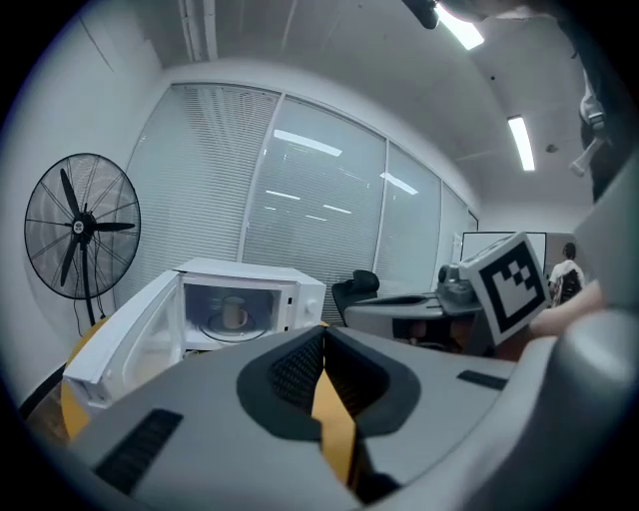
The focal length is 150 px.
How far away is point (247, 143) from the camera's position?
876 millimetres

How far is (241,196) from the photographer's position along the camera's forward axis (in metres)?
0.90

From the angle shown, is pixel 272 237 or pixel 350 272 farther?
pixel 350 272

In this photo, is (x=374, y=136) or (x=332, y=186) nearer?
(x=332, y=186)

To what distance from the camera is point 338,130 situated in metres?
1.12

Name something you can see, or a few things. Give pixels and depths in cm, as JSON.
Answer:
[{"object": "pale cup", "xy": [235, 313], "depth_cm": 43.7}]

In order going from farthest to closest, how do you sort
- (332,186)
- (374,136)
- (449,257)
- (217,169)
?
(449,257) > (374,136) > (332,186) > (217,169)

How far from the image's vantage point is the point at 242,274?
1.302 feet

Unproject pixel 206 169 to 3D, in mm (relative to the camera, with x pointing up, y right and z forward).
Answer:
(582, -779, 796)

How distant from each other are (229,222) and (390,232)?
1371 millimetres

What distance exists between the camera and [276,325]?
0.46 m

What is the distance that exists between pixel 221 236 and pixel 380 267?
133.2cm

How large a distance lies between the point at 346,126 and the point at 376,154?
39.4 cm

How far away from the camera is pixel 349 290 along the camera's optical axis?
3.333 feet

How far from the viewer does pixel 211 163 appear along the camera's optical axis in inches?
31.60

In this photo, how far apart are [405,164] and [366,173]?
2.149ft

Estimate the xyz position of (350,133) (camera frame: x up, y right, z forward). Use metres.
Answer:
(1.126, 0.276, 1.159)

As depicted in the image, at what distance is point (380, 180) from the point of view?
130.4 centimetres
